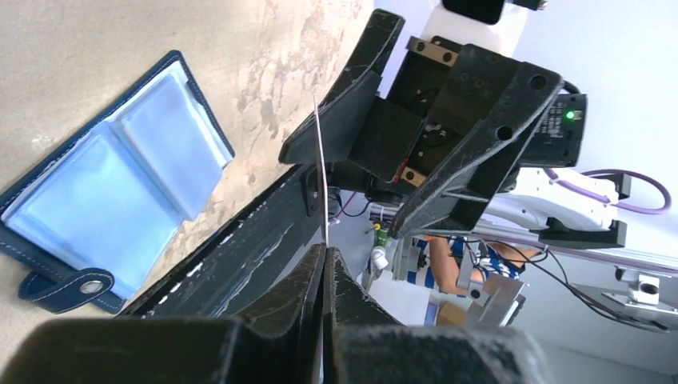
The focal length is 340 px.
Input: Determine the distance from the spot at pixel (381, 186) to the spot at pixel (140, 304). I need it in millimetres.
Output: 333
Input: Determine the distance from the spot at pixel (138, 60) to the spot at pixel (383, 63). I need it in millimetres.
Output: 157
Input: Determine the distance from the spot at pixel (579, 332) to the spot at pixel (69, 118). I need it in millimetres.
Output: 3089
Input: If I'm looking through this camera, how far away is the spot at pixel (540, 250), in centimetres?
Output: 77.4
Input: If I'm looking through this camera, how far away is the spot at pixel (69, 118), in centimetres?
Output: 18.6
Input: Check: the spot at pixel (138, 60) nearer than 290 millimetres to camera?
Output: yes
